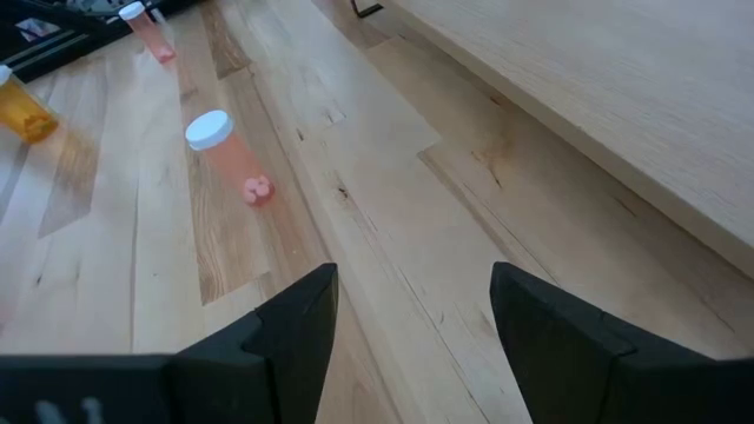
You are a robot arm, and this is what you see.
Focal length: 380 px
Report the depth value at the pink bottle near (x=213, y=139).
[a] 0.362 m
[b] 0.216 m
b
Can you tell whether the pink bottle near (x=213, y=139) is broader than 0.012 m?
[a] No
[b] Yes
b
longest dimension the pink bottle near (x=213, y=139)
[a] 0.067 m
[b] 0.133 m
[c] 0.034 m
[d] 0.017 m
a
